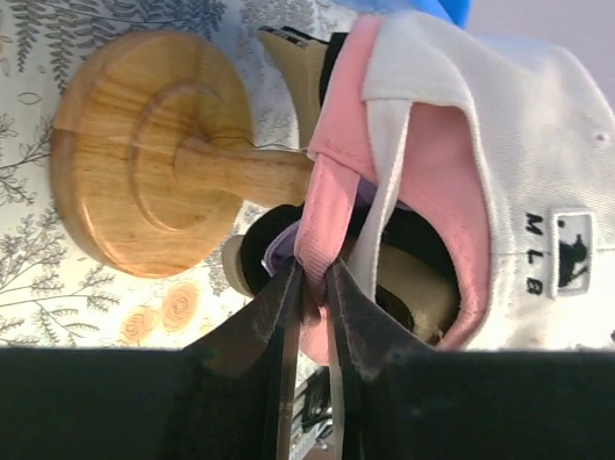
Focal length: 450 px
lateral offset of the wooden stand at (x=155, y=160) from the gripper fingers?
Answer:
9.1 centimetres left
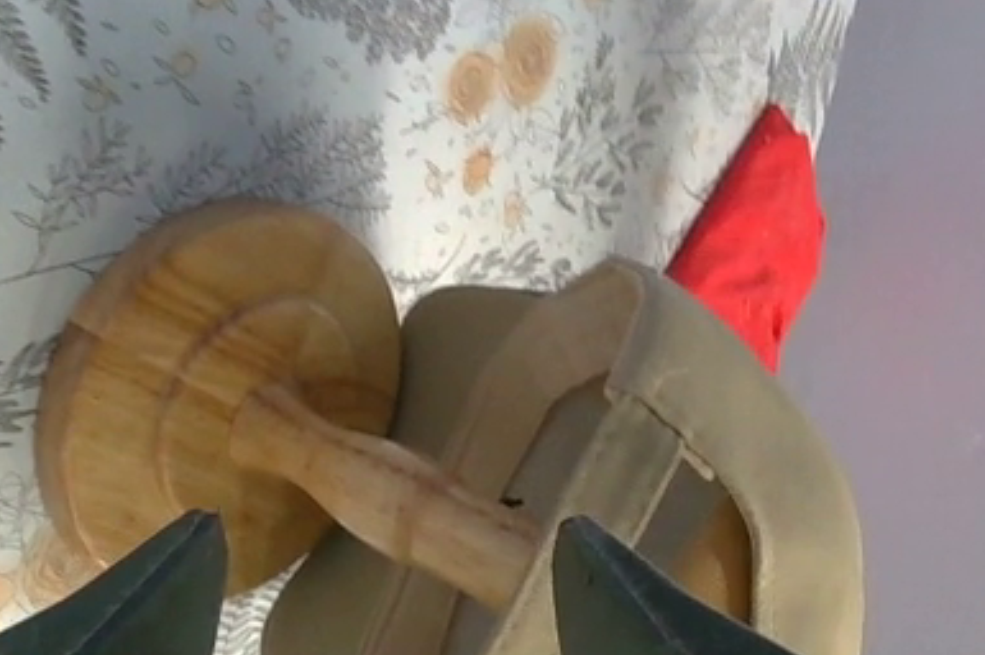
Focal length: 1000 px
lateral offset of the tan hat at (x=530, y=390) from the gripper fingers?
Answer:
4.4 centimetres right
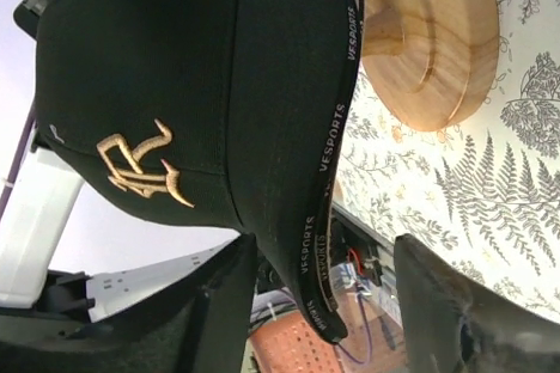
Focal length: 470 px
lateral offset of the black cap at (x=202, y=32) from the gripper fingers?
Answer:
6.0 centimetres left
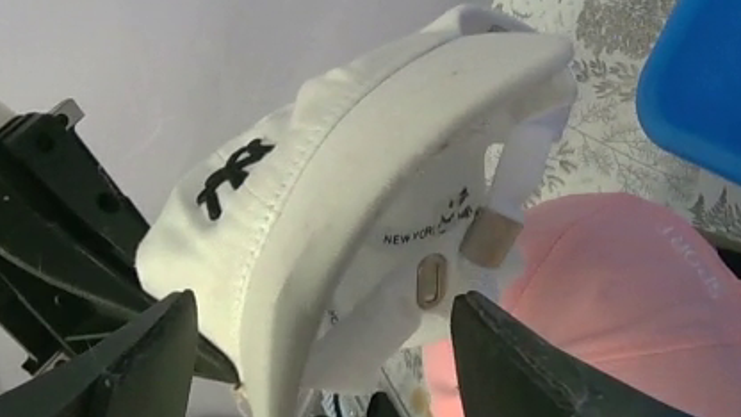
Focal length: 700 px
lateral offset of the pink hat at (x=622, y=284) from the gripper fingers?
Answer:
14.3 centimetres right
